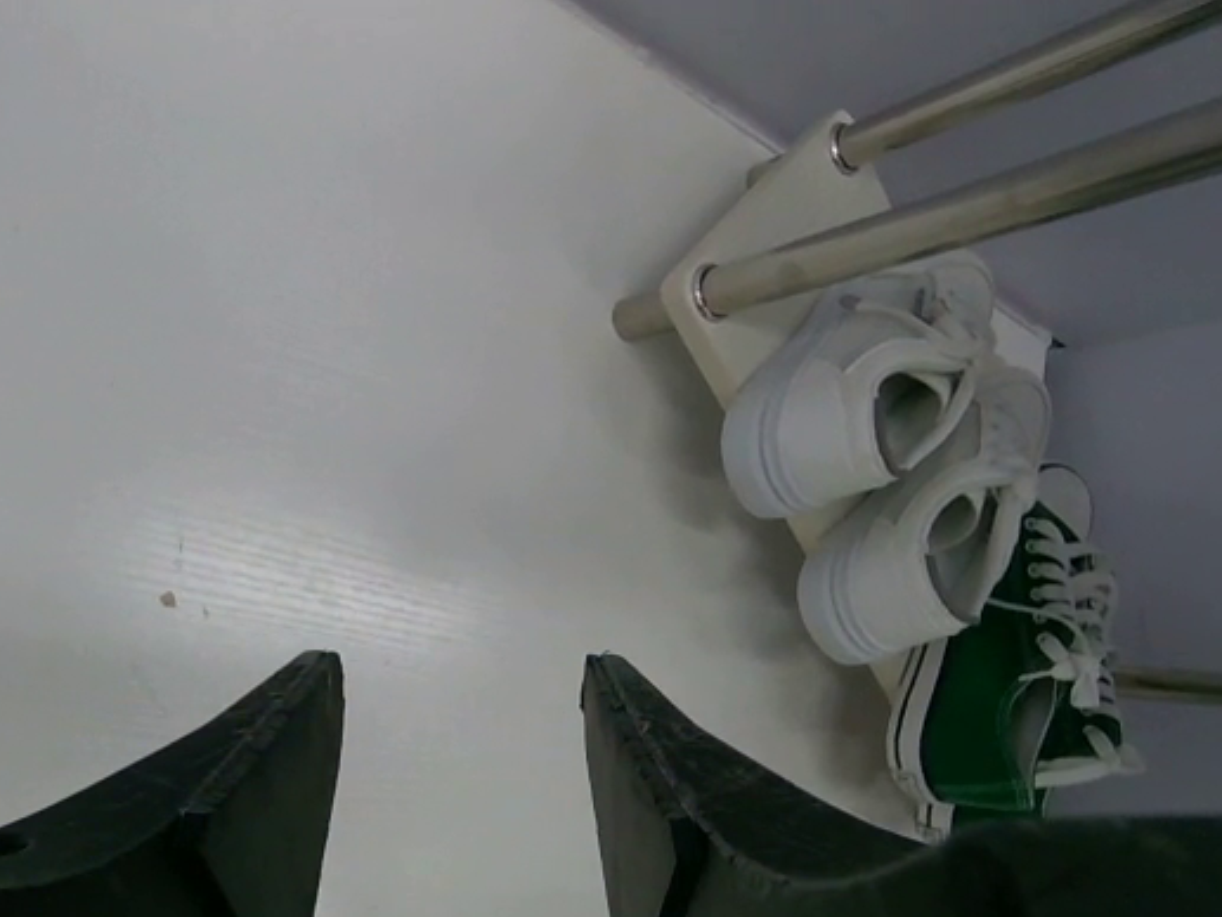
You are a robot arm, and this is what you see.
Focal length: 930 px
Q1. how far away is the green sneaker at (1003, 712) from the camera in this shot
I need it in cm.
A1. 53.4

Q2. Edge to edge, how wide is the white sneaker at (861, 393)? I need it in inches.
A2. 3.7

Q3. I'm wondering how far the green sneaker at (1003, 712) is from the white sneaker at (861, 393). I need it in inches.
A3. 9.0

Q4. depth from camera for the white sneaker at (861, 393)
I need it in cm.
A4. 43.4

